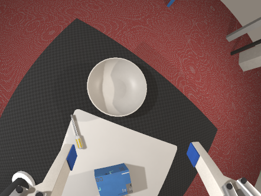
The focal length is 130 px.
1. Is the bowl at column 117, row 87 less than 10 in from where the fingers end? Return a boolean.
false
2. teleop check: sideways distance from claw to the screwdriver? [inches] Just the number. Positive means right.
-5.5
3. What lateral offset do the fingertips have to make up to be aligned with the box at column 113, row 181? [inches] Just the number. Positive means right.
-1.3
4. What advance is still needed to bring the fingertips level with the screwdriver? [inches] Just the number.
9.2
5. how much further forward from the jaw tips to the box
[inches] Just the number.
6.0
